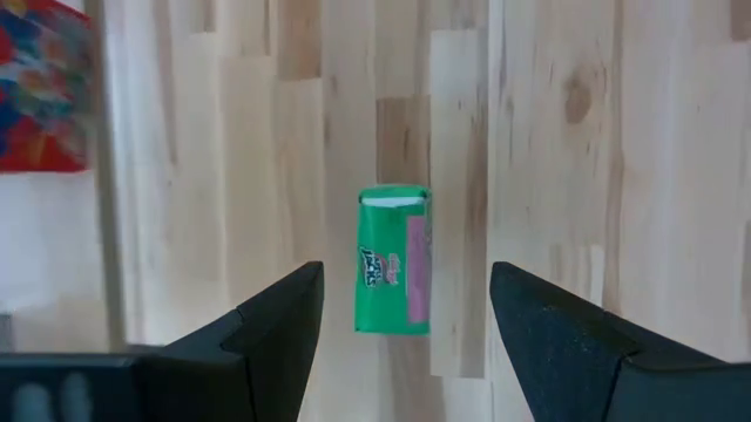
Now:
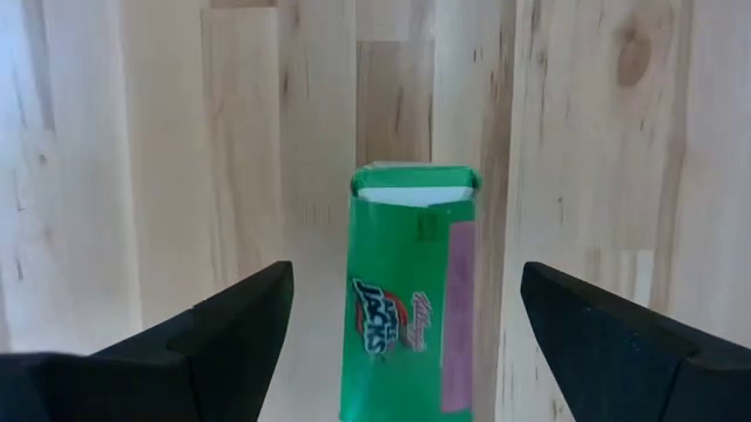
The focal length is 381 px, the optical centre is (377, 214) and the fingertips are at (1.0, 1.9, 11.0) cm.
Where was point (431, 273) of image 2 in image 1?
[398, 241]
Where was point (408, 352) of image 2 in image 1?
[388, 285]
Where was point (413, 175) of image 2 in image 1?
[392, 190]
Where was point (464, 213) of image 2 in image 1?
[416, 211]
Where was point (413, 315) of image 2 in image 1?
[390, 265]
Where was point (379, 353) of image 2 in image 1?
[373, 286]
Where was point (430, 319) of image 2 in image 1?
[399, 267]
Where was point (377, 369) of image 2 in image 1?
[372, 296]
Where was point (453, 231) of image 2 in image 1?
[410, 220]
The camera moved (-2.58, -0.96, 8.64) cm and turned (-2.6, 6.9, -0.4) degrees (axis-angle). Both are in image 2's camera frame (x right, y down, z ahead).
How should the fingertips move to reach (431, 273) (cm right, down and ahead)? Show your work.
Same point in image 1: (398, 241)
Lens distortion: small
Without the rotation = (398, 241) rotated by (2.6, -6.9, 0.4) degrees = (352, 224)
Shift in x = 352 − 431 = -79 px
Pixels from centre = 352 − 377 = -25 px
Depth = (focal length × move right − pixels from centre × move ahead) ÷ shift = (381 × (-2.58) − (-25) × 8.64) ÷ (-79) = (-982.98 − (-216)) ÷ (-79) = -766.98 ÷ (-79) = 9.7 cm
Right of the camera = (x − centre x) × depth ÷ focal length = (431 − 377) × 9.7 ÷ 381 = 1.4 cm
Down from the camera = (y − centre y) × depth ÷ focal length = (273 − 214) × 9.7 ÷ 381 = 1.5 cm
From the fingertips = (right, down, depth) − fingertips = (1.4, 1.5, 9.7) − (1.0, 1.9, 11.0) = (0.4, -0.4, -1.3) cm
Between the fingers? yes
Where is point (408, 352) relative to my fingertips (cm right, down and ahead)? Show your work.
Same point in image 1: (388, 285)
Lens distortion: small
Without the rotation = (388, 285) rotated by (2.6, -6.9, 0.4) degrees = (342, 267)
Shift in y = 267 − 352 = -85 px
Pixels from centre = 267 − 214 = 53 px
Depth = (focal length × move down − pixels from centre × move ahead) ÷ shift = (381 × (-0.96) − 53 × 8.64) ÷ (-85) = (-365.76 − 457.92) ÷ (-85) = -823.68 ÷ (-85) = 9.7 cm
Right of the camera = (x − centre x) × depth ÷ focal length = (408 − 377) × 9.7 ÷ 381 = 0.8 cm
Down from the camera = (y − centre y) × depth ÷ focal length = (352 − 214) × 9.7 ÷ 381 = 3.5 cm
From the fingertips = (right, down, depth) − fingertips = (0.8, 3.5, 9.7) − (1.0, 1.9, 11.0) = (-0.2, 1.6, -1.3) cm
Between the fingers? maybe
